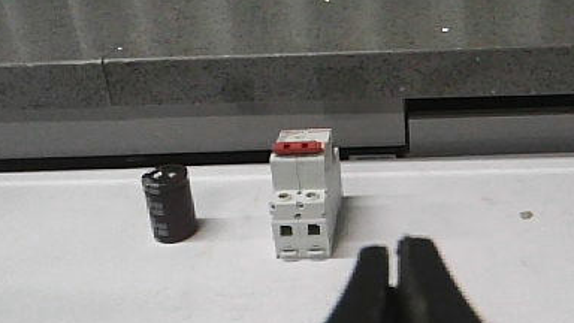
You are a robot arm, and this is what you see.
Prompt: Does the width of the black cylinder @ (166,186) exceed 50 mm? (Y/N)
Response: N

